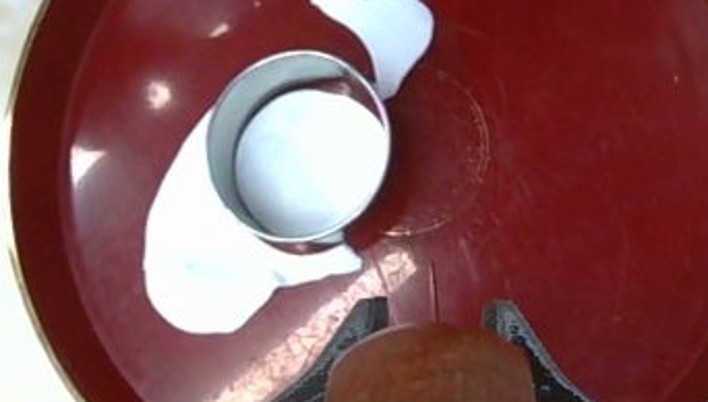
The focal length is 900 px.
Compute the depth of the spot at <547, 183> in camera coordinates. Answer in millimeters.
~348 millimeters

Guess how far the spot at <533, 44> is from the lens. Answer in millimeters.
~358 millimeters

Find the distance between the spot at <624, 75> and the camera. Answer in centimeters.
~35.0 centimeters

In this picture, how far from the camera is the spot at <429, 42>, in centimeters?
~36.5 centimeters

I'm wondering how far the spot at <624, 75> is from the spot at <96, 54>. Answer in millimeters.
~218 millimeters

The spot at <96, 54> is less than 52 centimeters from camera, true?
yes

